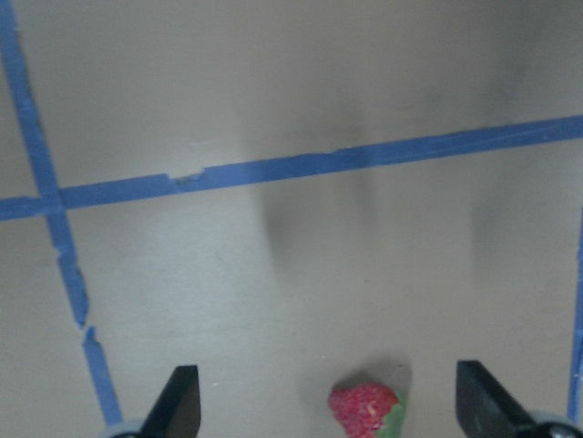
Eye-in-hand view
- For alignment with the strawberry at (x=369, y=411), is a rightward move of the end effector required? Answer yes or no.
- yes
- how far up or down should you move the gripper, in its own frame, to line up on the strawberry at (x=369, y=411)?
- It's 0.032 m down in the gripper's frame.
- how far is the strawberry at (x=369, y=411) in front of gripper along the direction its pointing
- Looks like 0.030 m.
